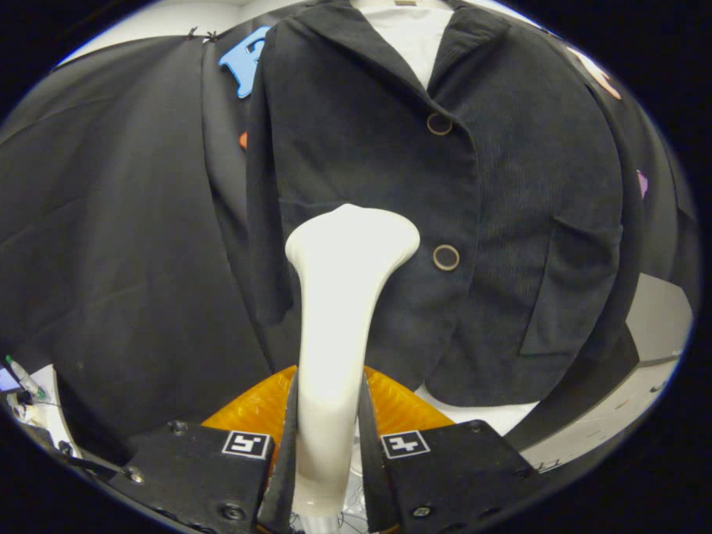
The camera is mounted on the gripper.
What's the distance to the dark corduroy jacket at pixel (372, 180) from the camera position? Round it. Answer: 8 inches
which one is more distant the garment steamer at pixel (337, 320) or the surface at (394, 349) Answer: the surface at (394, 349)
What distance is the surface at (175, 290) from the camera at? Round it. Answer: 27 inches
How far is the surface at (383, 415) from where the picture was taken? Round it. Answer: 3 inches
